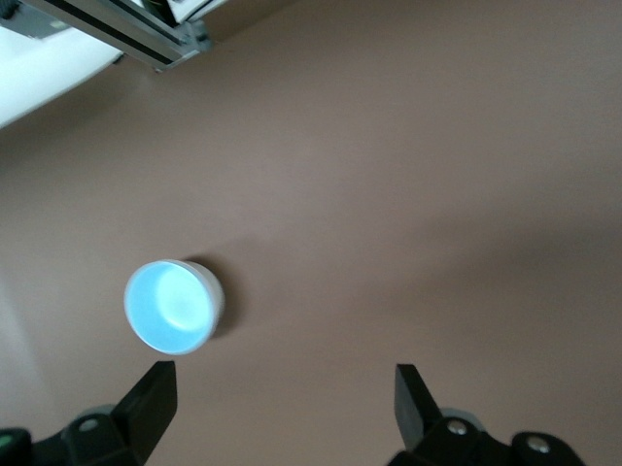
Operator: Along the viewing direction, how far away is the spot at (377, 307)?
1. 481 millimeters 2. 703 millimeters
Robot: 1
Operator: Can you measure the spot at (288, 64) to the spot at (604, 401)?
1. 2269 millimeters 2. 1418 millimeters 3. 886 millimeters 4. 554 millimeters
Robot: 4
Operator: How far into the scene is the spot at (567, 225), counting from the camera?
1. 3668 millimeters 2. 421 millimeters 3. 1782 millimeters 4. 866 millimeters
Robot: 2
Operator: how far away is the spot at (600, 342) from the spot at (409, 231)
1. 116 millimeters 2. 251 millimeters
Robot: 2
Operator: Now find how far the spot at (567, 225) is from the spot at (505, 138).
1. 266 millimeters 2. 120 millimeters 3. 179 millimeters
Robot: 2
